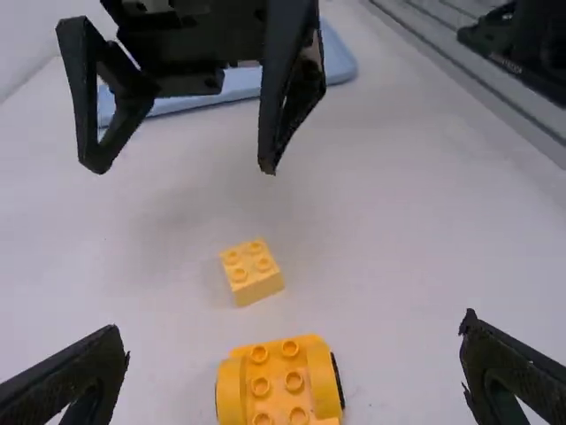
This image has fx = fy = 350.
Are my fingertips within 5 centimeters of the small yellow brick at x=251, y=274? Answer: No.
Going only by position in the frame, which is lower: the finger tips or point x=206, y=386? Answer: Point x=206, y=386.
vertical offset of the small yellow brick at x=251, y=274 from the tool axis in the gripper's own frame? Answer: Down: 5.6 centimeters.
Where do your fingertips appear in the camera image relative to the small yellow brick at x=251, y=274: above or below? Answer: Below.
